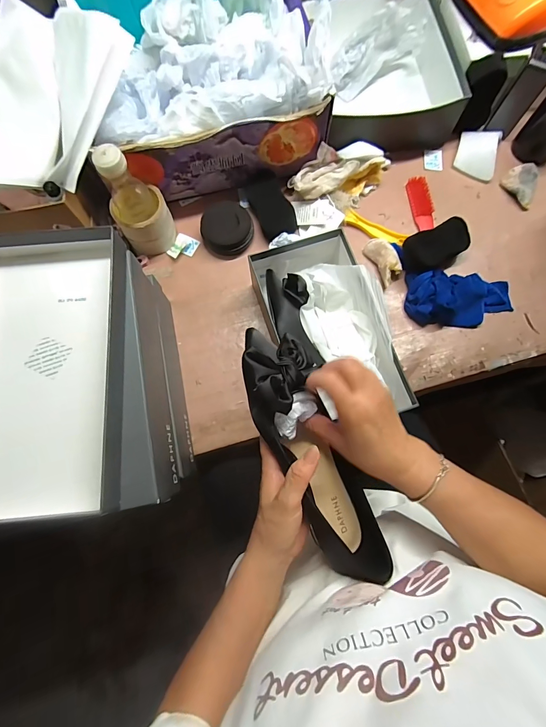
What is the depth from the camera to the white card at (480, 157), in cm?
65.5
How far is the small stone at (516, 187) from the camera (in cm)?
64.1
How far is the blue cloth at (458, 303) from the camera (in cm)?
58.0
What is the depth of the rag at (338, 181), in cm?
62.2
